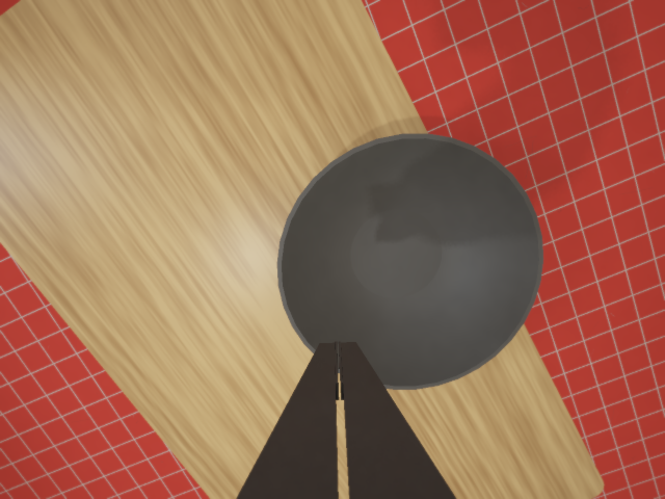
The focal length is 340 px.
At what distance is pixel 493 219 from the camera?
0.25m

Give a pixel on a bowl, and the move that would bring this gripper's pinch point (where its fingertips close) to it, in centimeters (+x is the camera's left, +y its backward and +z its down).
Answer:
[411,258], offset (-6.2, -11.5, -4.0)

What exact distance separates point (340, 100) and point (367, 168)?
0.200ft

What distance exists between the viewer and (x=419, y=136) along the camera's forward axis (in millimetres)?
208

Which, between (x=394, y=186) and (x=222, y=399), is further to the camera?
(x=222, y=399)

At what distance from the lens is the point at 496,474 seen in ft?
1.07

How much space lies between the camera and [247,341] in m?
0.30

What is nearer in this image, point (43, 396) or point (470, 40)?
point (470, 40)

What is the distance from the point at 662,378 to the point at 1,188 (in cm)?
58.2

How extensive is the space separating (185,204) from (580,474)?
0.44 m

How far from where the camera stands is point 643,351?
11.82 inches

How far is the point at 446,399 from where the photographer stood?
0.31 meters

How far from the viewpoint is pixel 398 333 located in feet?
0.91

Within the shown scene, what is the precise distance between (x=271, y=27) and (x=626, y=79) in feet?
0.86

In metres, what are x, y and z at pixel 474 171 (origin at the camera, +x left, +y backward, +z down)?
(-0.095, -0.228, -0.052)

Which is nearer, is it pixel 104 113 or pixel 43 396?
pixel 104 113

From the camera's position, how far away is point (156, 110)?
0.26 meters

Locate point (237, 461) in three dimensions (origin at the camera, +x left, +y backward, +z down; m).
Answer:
(0.091, -0.325, 0.201)
